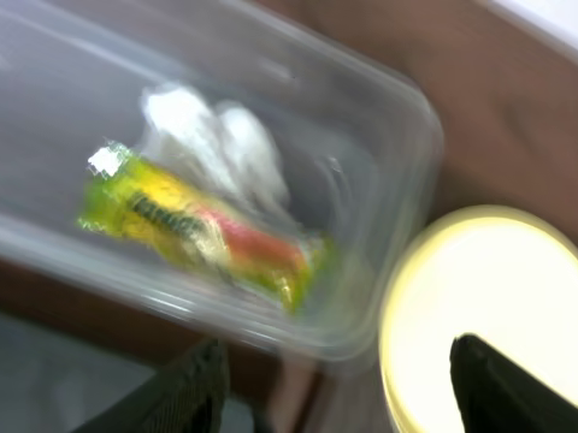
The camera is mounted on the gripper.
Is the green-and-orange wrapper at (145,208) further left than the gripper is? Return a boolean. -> True
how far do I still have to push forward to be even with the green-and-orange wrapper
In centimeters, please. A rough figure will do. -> 11
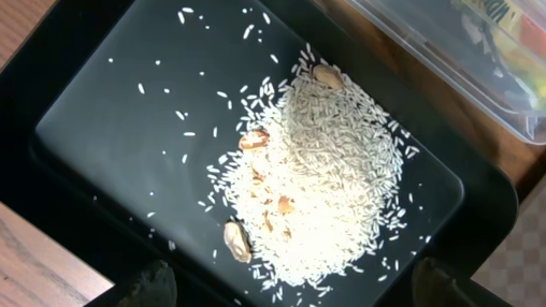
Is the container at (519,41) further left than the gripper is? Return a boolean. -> False
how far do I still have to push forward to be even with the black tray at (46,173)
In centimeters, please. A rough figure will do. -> 12
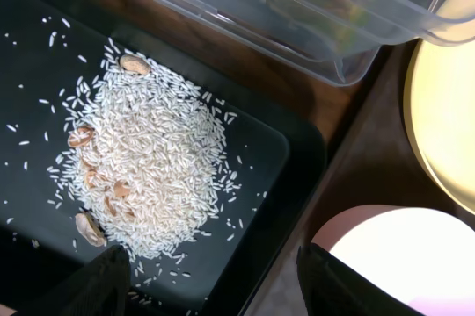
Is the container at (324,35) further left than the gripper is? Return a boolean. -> False
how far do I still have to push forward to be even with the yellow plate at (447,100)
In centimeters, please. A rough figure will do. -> 13
